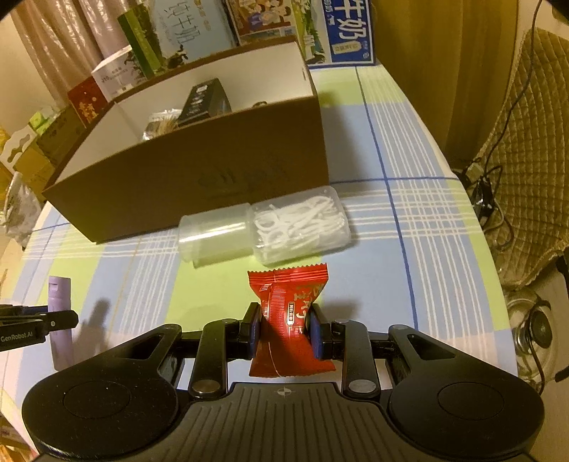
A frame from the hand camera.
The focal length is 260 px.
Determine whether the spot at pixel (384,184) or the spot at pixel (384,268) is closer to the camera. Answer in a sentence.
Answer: Between the spot at pixel (384,184) and the spot at pixel (384,268), the lens is nearest to the spot at pixel (384,268).
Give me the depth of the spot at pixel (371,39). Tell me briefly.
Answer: The depth of the spot at pixel (371,39) is 391 mm.
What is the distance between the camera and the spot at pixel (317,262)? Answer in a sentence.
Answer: Relative to the camera, the spot at pixel (317,262) sits at a depth of 233 mm.
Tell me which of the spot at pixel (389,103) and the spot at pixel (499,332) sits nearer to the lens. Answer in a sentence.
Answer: Weighing the spot at pixel (389,103) against the spot at pixel (499,332) for camera distance, the nearer is the spot at pixel (499,332).
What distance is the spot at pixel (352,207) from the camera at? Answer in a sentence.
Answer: From the lens, the spot at pixel (352,207) is about 259 mm away.
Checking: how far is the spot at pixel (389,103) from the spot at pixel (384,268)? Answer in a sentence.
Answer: Measured point to point, the spot at pixel (389,103) and the spot at pixel (384,268) are 289 mm apart.
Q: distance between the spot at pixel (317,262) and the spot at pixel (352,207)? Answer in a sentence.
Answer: The real-world distance between the spot at pixel (317,262) and the spot at pixel (352,207) is approximately 71 mm.
